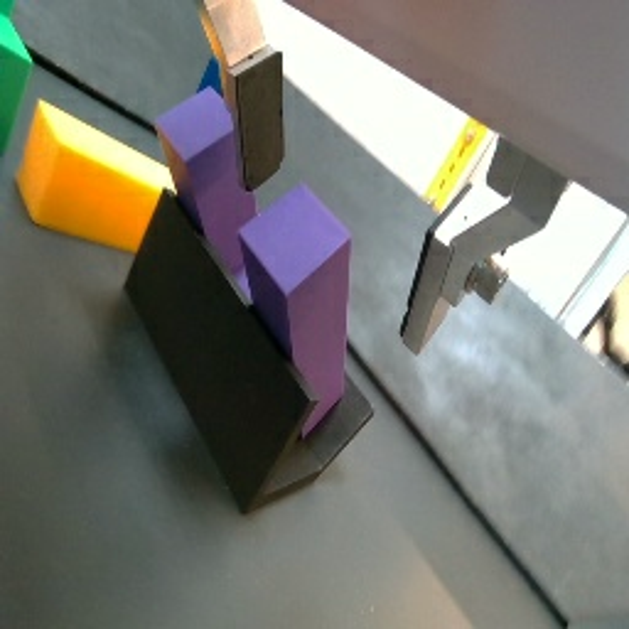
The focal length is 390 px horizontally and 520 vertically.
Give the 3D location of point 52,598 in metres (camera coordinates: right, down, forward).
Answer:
(-0.065, 0.054, 0.097)

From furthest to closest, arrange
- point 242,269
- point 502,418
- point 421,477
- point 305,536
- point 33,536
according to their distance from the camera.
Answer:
point 502,418 → point 421,477 → point 242,269 → point 305,536 → point 33,536

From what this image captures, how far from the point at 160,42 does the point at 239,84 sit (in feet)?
1.39

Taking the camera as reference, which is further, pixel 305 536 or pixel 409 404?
pixel 409 404

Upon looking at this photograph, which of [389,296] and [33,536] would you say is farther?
[389,296]

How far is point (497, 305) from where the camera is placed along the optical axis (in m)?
0.42

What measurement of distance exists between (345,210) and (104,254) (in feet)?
1.04

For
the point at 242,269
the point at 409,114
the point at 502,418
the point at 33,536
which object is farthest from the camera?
the point at 409,114

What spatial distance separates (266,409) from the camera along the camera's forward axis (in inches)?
6.08

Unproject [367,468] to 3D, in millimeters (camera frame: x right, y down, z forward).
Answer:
(40, 75, 256)

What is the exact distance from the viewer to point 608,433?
1.146 feet

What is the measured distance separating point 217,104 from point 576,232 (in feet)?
1.58

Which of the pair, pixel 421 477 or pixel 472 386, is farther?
pixel 472 386

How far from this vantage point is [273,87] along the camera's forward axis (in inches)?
5.74

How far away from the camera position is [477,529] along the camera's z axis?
12.08 inches

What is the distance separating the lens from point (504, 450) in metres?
0.34

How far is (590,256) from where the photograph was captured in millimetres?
460

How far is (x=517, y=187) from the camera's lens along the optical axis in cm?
8.6

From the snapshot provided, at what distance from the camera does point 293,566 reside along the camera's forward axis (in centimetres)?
15.7

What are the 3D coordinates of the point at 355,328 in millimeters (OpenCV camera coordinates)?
(50, 8, 404)

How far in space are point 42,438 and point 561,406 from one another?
1.333 feet

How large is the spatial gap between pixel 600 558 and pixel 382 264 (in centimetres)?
27.8

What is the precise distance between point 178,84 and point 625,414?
570 millimetres
